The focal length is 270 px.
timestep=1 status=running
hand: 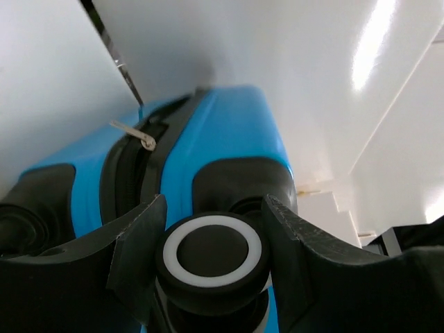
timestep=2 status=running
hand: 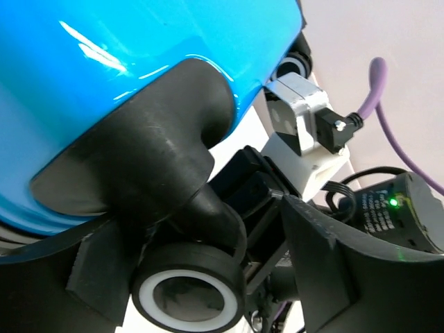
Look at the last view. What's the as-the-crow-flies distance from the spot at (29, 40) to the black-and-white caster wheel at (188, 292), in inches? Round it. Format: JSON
{"value_in": 4}
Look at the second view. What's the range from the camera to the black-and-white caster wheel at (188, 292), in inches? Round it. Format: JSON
{"value_in": 5}
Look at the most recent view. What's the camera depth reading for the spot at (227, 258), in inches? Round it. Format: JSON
{"value_in": 5}
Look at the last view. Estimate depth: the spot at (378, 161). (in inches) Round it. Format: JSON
{"value_in": 24}
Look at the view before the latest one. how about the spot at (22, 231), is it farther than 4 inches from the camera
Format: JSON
{"value": true}
